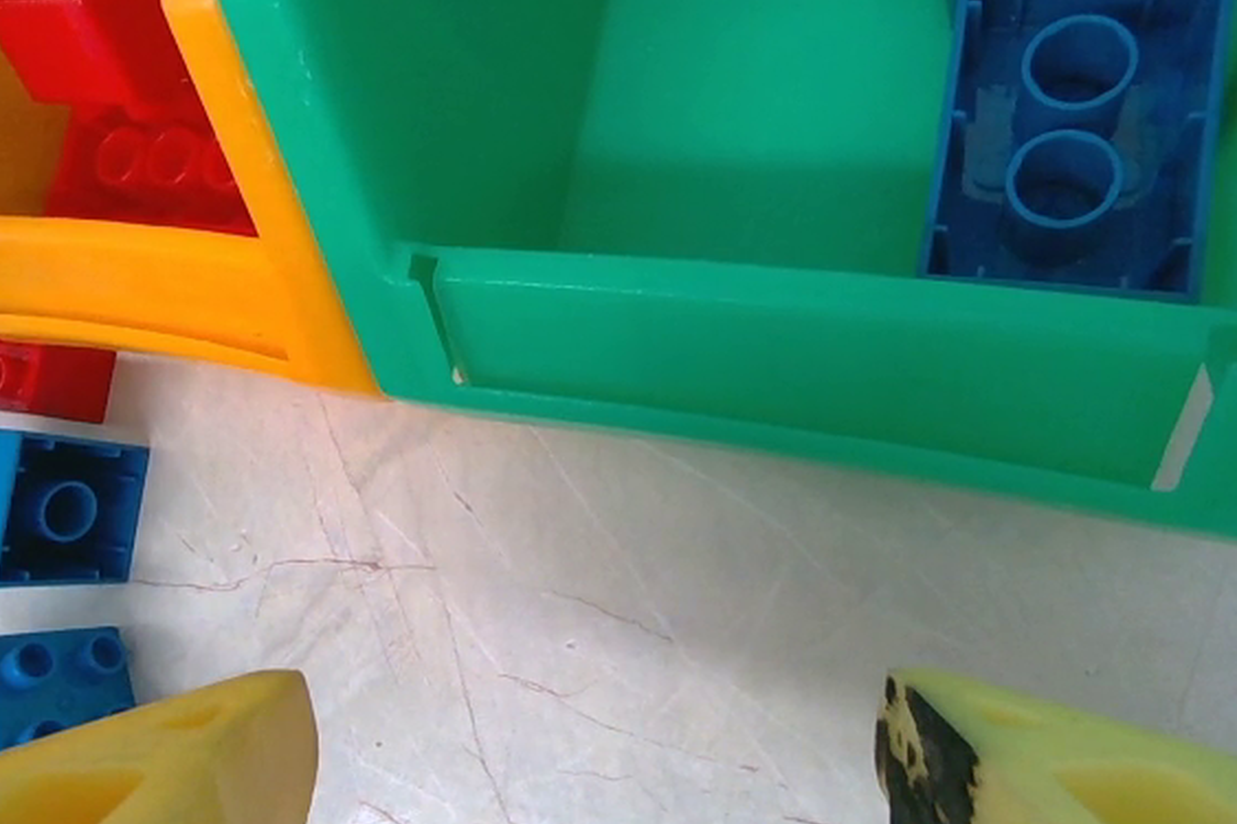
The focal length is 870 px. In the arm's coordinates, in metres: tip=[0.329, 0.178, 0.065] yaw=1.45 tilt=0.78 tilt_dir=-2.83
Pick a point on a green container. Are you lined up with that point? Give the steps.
Green container: pixel (607, 146)
Where the gripper would land if lowered straight down: (718, 673)
Error right in the picture ≈ -0.014 m
Error up in the picture ≈ 0.094 m
Picture right, in the arm's axes = (cos(yaw), sin(yaw)) = (cos(1.45), sin(1.45)) = (0.121, 0.993)
Picture up, in the arm's axes = (-sin(yaw), cos(yaw)) = (-0.993, 0.121)
Move = error right × picture right + error up × picture up = -0.014 × (0.121, 0.993) + 0.094 × (-0.993, 0.121) = (-0.095, -0.003) m
Goal = tip + move = (0.329, 0.178) + (-0.095, -0.003) = (0.234, 0.175) m
Length of the move = √((-0.095)² + (-0.003)²) = 0.095 m
Lined up (within 0.02 m)? 0.095 ≥ 0.02, so no
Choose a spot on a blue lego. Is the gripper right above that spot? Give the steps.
Blue lego: pixel (1082, 110)
Where the gripper would land if lowered straight down: (718, 673)
Error right in the picture ≈ 0.059 m
Error up in the picture ≈ 0.072 m
Picture right, in the arm's axes = (cos(yaw), sin(yaw)) = (cos(1.45), sin(1.45)) = (0.121, 0.993)
Picture up, in the arm's axes = (-sin(yaw), cos(yaw)) = (-0.993, 0.121)
Move = error right × picture right + error up × picture up = 0.059 × (0.121, 0.993) + 0.072 × (-0.993, 0.121) = (-0.064, 0.067) m
Goal = tip + move = (0.329, 0.178) + (-0.064, 0.067) = (0.265, 0.245) m
Length of the move = √((-0.064)² + 0.067²) = 0.093 m
Lined up (within 0.02 m)? 0.093 ≥ 0.02, so no
